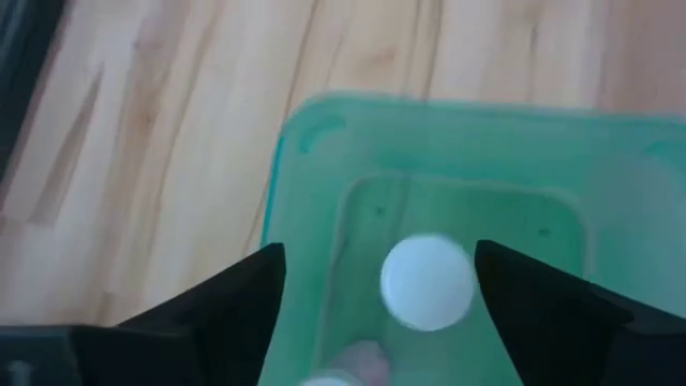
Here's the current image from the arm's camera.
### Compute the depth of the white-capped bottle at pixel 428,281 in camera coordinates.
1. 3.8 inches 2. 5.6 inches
1. 3.8 inches

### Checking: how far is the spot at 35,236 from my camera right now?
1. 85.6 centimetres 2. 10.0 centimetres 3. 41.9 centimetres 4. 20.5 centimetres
4. 20.5 centimetres

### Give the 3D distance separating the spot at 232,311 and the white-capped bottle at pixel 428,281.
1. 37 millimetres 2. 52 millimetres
2. 52 millimetres

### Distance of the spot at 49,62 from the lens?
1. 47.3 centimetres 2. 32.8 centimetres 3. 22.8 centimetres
3. 22.8 centimetres

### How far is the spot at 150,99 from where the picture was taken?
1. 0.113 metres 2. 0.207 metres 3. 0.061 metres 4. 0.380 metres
2. 0.207 metres

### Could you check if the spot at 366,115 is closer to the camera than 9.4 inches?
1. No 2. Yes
2. Yes

